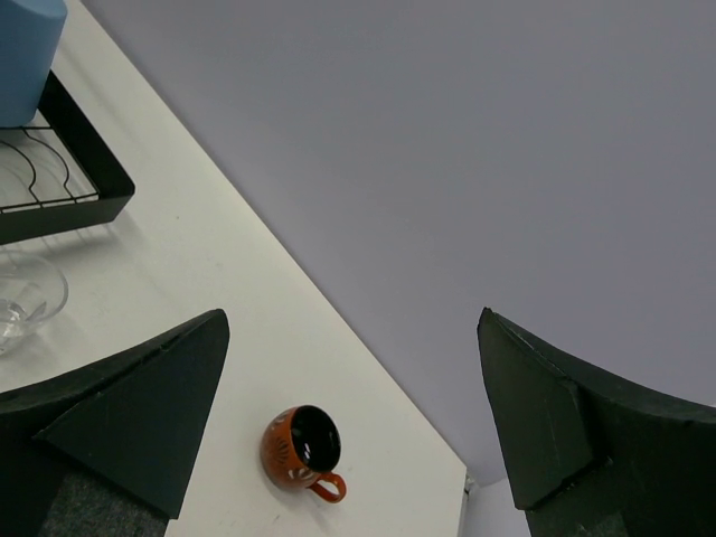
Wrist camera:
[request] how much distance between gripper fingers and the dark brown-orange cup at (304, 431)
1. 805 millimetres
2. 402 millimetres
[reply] 2
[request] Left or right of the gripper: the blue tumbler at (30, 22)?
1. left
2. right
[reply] 1
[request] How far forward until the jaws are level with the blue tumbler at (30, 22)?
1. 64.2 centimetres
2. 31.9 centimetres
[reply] 2
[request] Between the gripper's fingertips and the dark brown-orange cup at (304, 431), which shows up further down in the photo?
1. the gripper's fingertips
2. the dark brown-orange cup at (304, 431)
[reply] 2
